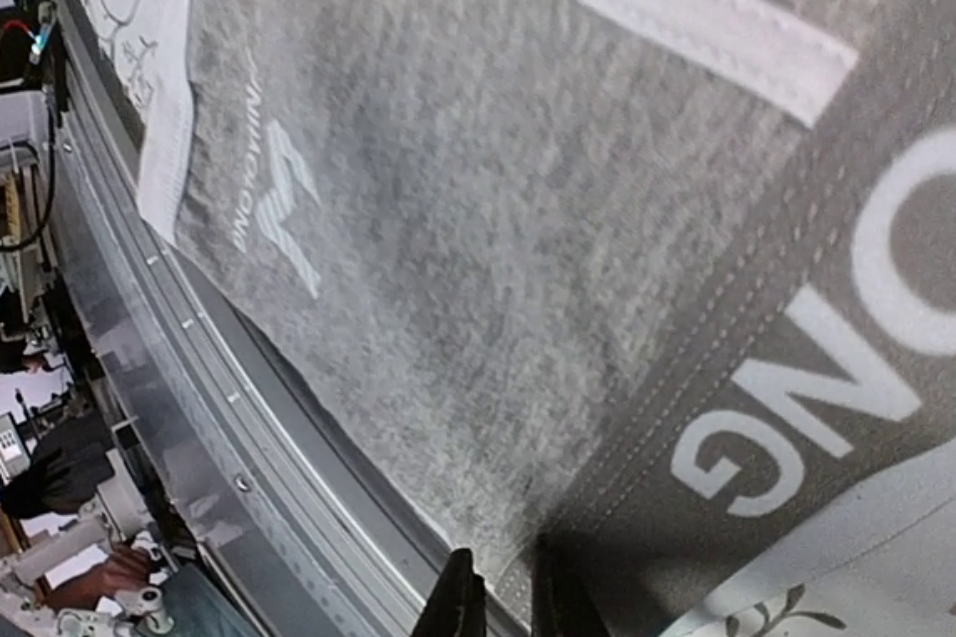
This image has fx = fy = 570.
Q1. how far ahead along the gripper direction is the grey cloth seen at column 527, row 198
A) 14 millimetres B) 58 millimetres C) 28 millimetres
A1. A) 14 millimetres

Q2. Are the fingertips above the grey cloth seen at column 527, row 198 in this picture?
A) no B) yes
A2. A) no

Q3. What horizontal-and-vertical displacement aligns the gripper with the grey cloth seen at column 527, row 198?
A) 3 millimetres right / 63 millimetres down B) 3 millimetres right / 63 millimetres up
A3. B) 3 millimetres right / 63 millimetres up

